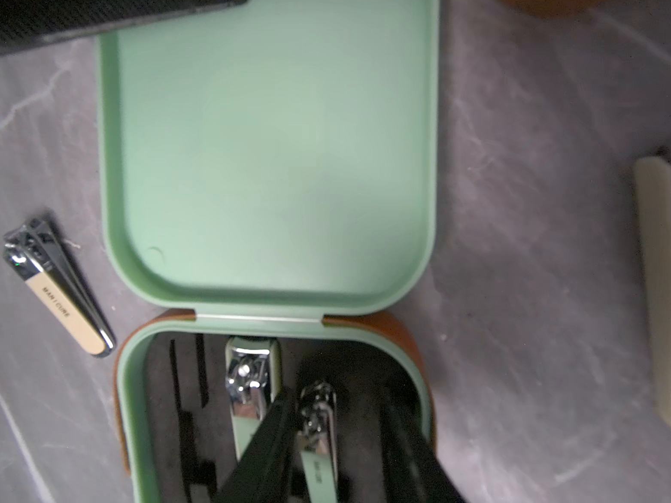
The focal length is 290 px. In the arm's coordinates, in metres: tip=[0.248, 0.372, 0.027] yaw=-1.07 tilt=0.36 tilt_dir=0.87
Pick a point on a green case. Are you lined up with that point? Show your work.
Green case: pixel (269, 143)
Going straight down, the gripper lands at: (323, 395)
Offset right in the picture ≈ -0.018 m
Offset up in the picture ≈ 0.080 m
Picture right, in the arm's axes = (cos(yaw), sin(yaw)) = (cos(-1.07), sin(-1.07)) = (0.480, -0.877)
Picture up, in the arm's axes = (-sin(yaw), cos(yaw)) = (0.877, 0.480)
Move = offset right * picture right + offset up * picture up = -0.018 * (0.480, -0.877) + 0.080 * (0.877, 0.480) = (0.062, 0.054) m
New position = tip + move = (0.248, 0.372) + (0.062, 0.054) = (0.310, 0.426) m
Distance to move = sqrt(0.062^2 + 0.054^2) = 0.082 m
Lined up (within 0.02 m)? 0.082 >= 0.02, so no
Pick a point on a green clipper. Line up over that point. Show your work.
Green clipper: pixel (319, 461)
Going straight down, the gripper lands at: (323, 395)
Offset right in the picture ≈ -0.001 m
Offset up in the picture ≈ -0.025 m
Picture right, in the arm's axes = (cos(yaw), sin(yaw)) = (cos(-1.07), sin(-1.07)) = (0.480, -0.877)
Picture up, in the arm's axes = (-sin(yaw), cos(yaw)) = (0.877, 0.480)
Move = offset right * picture right + offset up * picture up = -0.001 * (0.480, -0.877) + (-0.025) * (0.877, 0.480) = (-0.022, -0.011) m
New position = tip + move = (0.248, 0.372) + (-0.022, -0.011) = (0.226, 0.361) m
Distance to move = sqrt((-0.022)^2 + (-0.011)^2) = 0.025 m
Lined up before the move (within 0.02 m)? 0.025 >= 0.02, so no
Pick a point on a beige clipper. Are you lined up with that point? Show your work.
Beige clipper: pixel (55, 302)
Going straight down, the gripper lands at: (323, 395)
Offset right in the picture ≈ -0.108 m
Offset up in the picture ≈ 0.026 m
Picture right, in the arm's axes = (cos(yaw), sin(yaw)) = (cos(-1.07), sin(-1.07)) = (0.480, -0.877)
Picture up, in the arm's axes = (-sin(yaw), cos(yaw)) = (0.877, 0.480)
Move = offset right * picture right + offset up * picture up = -0.108 * (0.480, -0.877) + 0.026 * (0.877, 0.480) = (-0.029, 0.107) m
New position = tip + move = (0.248, 0.372) + (-0.029, 0.107) = (0.219, 0.479) m
Distance to move = sqrt((-0.029)^2 + 0.107^2) = 0.111 m
Lined up (within 0.02 m)? 0.111 >= 0.02, so no
